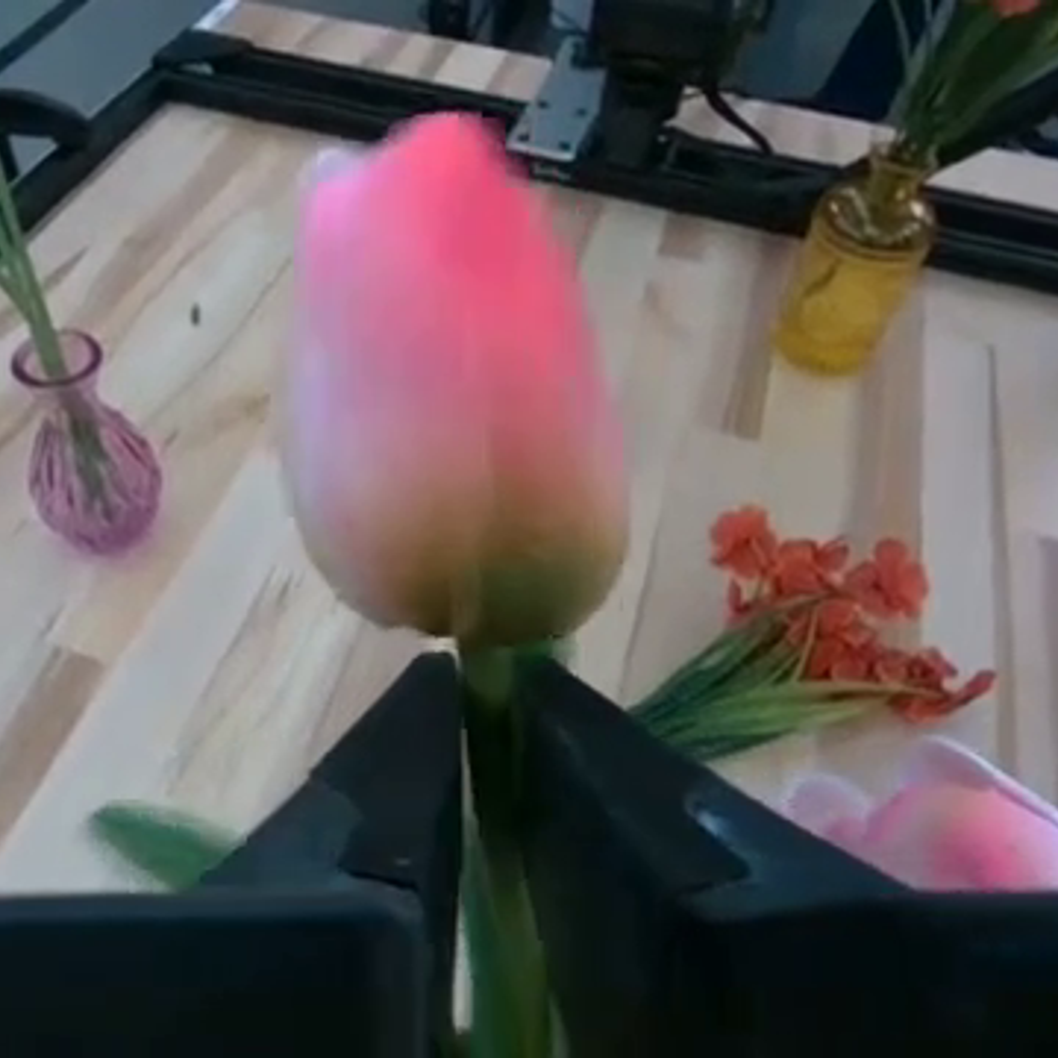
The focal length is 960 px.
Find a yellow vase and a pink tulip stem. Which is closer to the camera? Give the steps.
Yellow vase: pixel (868, 239), depth ≈ 51.9 cm
Pink tulip stem: pixel (501, 938), depth ≈ 10.2 cm
Depths: 10.2 < 51.9
Closer: pink tulip stem
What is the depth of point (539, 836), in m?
0.090
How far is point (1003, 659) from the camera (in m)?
0.454
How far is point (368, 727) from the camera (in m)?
0.085
